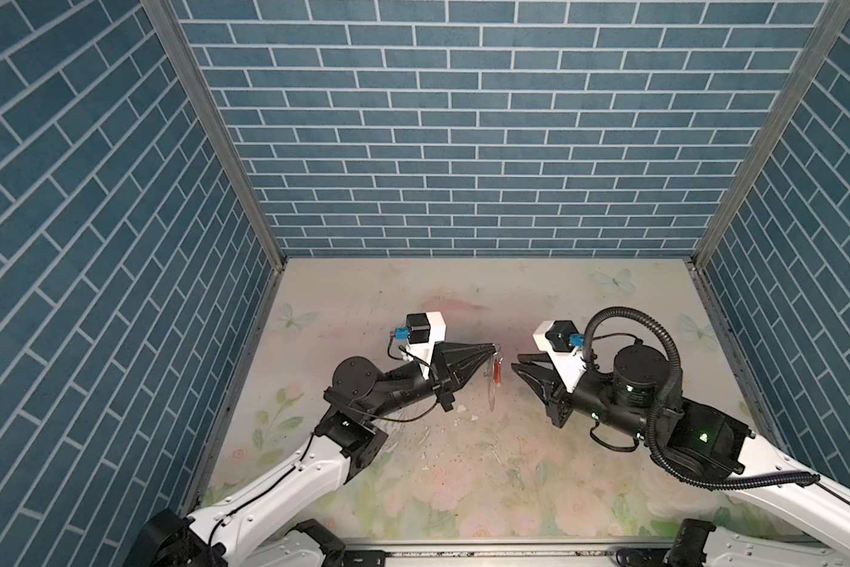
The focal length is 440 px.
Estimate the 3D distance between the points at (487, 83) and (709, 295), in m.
0.818
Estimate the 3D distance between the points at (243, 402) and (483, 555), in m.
0.589
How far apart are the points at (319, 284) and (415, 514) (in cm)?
64.9
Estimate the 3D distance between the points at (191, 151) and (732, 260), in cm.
127.1
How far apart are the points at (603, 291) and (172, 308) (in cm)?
97.2
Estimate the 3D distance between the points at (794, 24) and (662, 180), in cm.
36.6
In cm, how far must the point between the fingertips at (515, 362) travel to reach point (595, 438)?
15.2
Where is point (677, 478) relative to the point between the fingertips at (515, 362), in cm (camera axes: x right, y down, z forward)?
15.9, 10.0, -17.6
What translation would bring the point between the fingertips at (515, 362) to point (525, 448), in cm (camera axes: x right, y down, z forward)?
4.3, 20.9, 24.1
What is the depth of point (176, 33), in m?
0.804
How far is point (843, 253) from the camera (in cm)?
79.6
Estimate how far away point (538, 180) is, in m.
1.078
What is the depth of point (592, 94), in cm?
91.8
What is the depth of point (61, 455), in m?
0.606
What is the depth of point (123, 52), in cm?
72.3
